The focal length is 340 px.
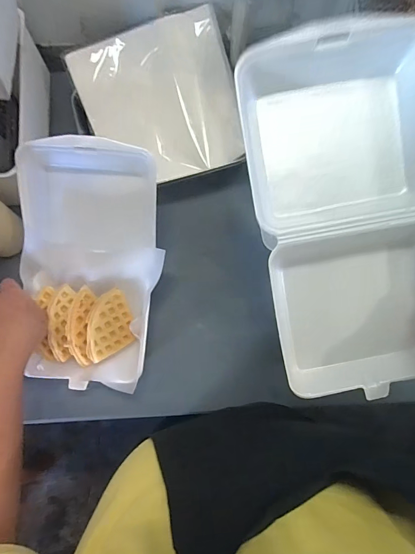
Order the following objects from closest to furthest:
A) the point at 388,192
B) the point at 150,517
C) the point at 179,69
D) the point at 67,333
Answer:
the point at 150,517 < the point at 388,192 < the point at 67,333 < the point at 179,69

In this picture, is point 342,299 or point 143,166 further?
point 143,166

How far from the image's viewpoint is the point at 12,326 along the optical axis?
384mm

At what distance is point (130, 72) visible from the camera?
0.589m

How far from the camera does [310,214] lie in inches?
14.64

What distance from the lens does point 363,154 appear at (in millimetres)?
383

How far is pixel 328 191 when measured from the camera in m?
0.381

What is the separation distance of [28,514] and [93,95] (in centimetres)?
115.2

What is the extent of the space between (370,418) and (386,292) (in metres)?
0.149

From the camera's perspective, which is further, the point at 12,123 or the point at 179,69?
the point at 179,69

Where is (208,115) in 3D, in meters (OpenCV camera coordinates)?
(0.002, -0.244, 0.581)

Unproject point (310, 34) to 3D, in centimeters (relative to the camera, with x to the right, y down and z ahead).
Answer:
(9.4, -21.3, 34.7)

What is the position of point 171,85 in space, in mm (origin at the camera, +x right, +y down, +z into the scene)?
(-55, -288, 585)

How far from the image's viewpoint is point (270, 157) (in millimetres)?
378

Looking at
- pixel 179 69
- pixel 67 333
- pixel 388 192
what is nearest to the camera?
pixel 388 192

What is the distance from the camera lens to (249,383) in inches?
21.35

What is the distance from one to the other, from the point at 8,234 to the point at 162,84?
33.1 cm

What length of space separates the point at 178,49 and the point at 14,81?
0.242 m

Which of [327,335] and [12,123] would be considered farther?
[12,123]

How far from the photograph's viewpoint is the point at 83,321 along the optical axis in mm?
493

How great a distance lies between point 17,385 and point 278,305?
0.293 meters

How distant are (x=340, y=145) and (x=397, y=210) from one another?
0.304 feet

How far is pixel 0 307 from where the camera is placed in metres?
0.407
